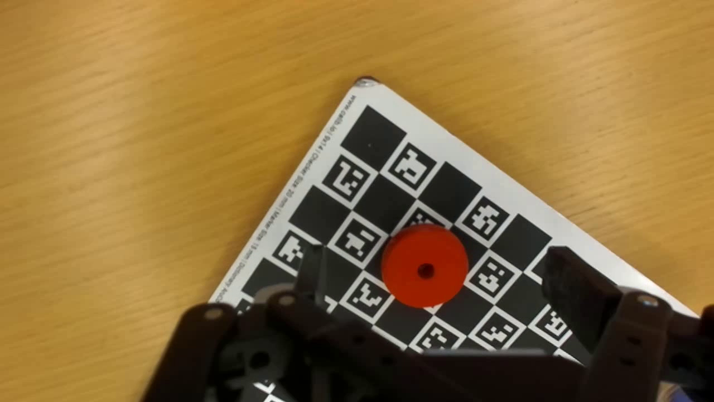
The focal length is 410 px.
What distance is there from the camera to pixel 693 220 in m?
0.20

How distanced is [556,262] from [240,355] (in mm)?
113

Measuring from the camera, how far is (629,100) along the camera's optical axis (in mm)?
179

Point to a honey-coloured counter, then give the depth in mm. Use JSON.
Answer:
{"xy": [140, 140], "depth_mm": 170}

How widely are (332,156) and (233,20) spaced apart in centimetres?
6.5

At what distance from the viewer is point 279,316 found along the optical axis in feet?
0.35

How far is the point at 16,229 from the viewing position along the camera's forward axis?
178 millimetres

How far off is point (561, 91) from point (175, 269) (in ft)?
0.62

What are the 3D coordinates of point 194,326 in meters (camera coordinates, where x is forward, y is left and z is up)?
(0.102, 0.041, -0.031)

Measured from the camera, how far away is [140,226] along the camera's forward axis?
0.18 meters

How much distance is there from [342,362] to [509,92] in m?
0.14

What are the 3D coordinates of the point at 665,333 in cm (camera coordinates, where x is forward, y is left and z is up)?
(9.5, -7.1, -3.0)

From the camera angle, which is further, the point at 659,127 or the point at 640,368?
the point at 659,127

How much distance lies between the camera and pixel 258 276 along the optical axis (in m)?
0.18

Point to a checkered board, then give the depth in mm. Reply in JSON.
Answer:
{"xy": [387, 196], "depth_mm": 176}

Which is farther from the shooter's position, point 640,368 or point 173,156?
point 173,156

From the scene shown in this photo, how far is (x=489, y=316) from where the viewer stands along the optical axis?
0.632 ft

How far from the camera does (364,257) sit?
0.602 feet

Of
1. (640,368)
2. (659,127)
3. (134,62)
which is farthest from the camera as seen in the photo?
(659,127)
